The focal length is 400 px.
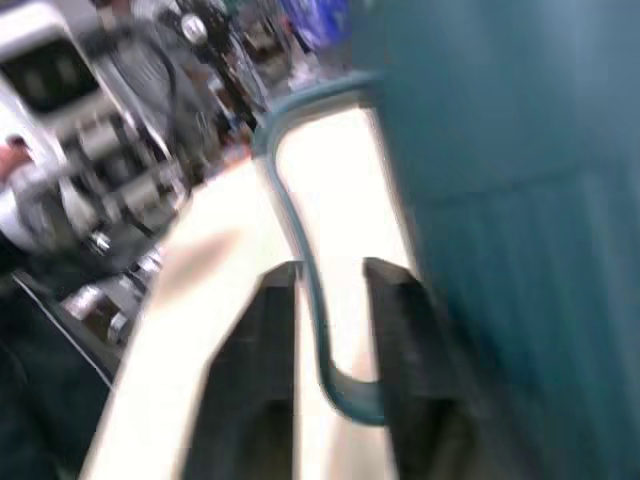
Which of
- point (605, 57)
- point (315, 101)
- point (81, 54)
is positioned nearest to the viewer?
point (605, 57)

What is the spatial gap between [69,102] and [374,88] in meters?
0.200

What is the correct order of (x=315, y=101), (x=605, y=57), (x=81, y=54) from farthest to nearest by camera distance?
(x=81, y=54) → (x=315, y=101) → (x=605, y=57)

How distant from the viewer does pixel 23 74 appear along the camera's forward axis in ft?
0.633

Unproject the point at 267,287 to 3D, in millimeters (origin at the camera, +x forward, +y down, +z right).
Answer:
(82, 10, -10)

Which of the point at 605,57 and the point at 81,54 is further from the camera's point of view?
the point at 81,54

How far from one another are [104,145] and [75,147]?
15 millimetres

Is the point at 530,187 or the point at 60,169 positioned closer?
the point at 530,187

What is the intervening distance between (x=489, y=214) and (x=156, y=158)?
0.730 feet

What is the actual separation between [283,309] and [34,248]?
30.0cm

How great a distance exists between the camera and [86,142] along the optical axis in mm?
220

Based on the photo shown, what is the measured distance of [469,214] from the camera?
0.216 feet

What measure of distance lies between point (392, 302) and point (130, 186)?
20.9 centimetres

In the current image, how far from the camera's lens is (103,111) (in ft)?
0.717

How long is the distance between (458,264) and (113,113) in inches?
8.67

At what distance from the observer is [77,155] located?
223mm

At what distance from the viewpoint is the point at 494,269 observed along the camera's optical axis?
0.210ft

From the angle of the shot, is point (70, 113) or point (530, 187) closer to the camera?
point (530, 187)

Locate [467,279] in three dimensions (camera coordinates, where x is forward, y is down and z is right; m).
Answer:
(0.067, 0.007, 0.026)

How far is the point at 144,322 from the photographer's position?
350mm

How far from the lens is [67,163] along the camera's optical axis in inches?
8.87

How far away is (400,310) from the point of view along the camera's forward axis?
72mm

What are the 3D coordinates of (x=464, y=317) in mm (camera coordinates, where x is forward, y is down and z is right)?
(68, 14, 26)
